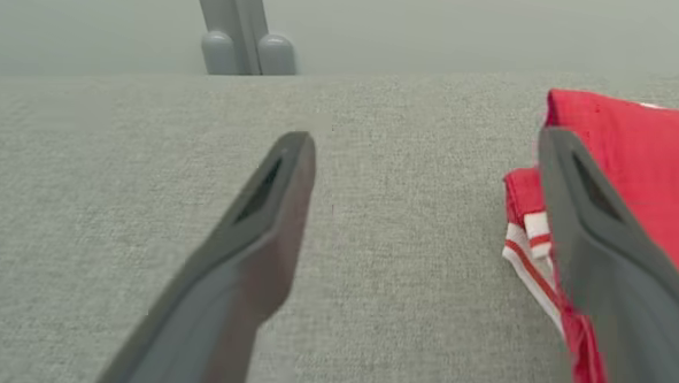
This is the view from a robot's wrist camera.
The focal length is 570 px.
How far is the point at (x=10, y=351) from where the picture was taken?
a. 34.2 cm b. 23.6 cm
b. 23.6 cm
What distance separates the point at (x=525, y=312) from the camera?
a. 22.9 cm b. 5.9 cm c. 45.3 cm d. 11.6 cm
a. 22.9 cm
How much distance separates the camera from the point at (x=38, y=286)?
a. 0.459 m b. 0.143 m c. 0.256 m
c. 0.256 m
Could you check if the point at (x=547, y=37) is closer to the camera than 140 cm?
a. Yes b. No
a. Yes
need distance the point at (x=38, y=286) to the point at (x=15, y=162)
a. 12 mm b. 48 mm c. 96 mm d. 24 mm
c. 96 mm
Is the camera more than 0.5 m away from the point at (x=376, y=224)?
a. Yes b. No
b. No
